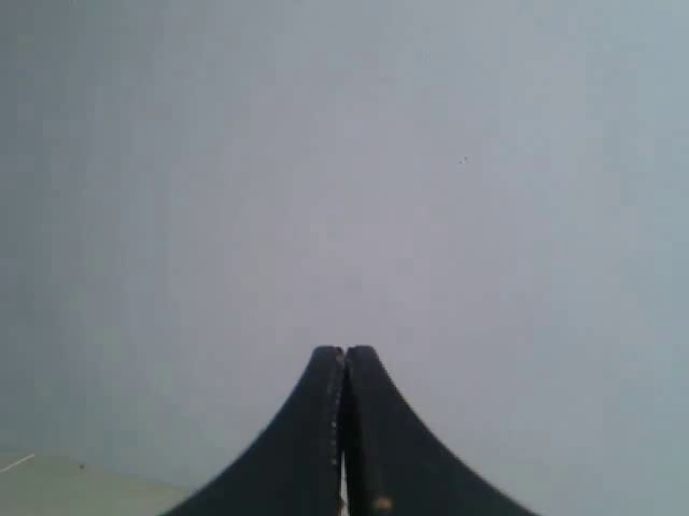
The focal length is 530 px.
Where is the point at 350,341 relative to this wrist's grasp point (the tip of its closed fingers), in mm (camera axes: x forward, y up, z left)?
(470, -84, -9)

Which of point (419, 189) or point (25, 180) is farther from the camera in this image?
point (25, 180)

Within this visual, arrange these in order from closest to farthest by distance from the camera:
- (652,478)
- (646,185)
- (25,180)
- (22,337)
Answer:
(646,185), (652,478), (25,180), (22,337)

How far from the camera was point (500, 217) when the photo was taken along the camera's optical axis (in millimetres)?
519

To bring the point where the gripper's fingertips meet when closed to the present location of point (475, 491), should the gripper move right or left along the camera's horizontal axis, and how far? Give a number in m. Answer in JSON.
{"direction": "right", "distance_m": 0.017}

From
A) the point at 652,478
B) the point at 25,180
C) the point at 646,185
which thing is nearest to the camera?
the point at 646,185

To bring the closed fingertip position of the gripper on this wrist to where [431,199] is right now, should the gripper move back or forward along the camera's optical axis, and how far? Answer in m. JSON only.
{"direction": "forward", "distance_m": 0.411}

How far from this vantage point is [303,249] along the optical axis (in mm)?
578

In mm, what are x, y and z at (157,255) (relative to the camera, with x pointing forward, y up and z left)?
(624, -22, 217)

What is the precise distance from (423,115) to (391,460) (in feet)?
1.54

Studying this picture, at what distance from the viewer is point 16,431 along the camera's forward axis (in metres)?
0.74

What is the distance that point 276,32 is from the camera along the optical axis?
20.82 inches

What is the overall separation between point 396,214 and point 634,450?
0.34m

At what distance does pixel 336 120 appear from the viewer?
53.5 cm

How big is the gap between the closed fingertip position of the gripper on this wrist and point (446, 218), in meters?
0.43

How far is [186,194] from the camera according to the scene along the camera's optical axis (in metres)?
0.60

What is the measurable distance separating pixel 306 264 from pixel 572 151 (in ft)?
0.95

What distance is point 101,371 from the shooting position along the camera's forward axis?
26.93 inches

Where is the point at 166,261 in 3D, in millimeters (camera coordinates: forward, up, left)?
(624, -29, 207)

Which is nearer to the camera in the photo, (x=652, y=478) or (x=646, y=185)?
(x=646, y=185)

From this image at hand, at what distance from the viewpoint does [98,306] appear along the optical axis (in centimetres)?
66.1

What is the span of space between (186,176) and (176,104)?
0.255 ft

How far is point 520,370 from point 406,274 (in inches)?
6.02

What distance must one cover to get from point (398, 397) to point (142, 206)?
0.58 meters

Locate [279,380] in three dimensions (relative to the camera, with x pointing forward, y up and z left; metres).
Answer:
(0.624, -0.168, 0.074)

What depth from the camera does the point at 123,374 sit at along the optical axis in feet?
2.22

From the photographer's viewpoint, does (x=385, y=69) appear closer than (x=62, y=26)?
Yes
